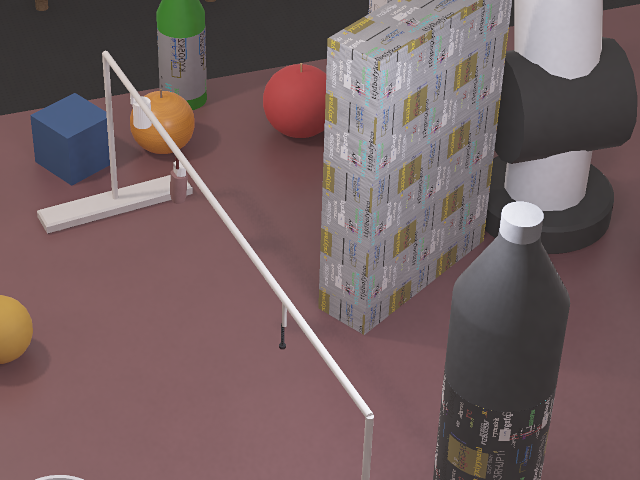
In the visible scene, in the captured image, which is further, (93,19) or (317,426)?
(93,19)

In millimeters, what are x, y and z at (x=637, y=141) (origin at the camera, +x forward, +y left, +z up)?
(1732, -355, 110)

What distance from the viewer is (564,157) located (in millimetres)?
1530

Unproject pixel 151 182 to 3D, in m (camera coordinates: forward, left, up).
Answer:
(1.628, 0.177, 0.060)

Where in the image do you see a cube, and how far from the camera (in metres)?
(71, 138), 1.606 metres

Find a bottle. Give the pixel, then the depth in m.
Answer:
(502,357), 1.141 m

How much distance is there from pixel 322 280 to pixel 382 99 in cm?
23.3

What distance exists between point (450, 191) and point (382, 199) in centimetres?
11.9

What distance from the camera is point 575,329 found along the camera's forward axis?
1483 mm

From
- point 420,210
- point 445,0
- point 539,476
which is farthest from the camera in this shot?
point 420,210

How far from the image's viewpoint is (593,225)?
5.124 ft

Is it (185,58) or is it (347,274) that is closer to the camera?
(347,274)

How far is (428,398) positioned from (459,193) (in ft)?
0.696

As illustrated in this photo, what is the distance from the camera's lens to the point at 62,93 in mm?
3217

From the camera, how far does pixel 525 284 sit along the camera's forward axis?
1.120 m

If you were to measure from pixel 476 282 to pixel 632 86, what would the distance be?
1.460ft

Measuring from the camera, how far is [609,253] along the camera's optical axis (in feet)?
5.168

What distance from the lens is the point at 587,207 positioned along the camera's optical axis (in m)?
1.577

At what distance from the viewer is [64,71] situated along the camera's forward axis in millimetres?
3283
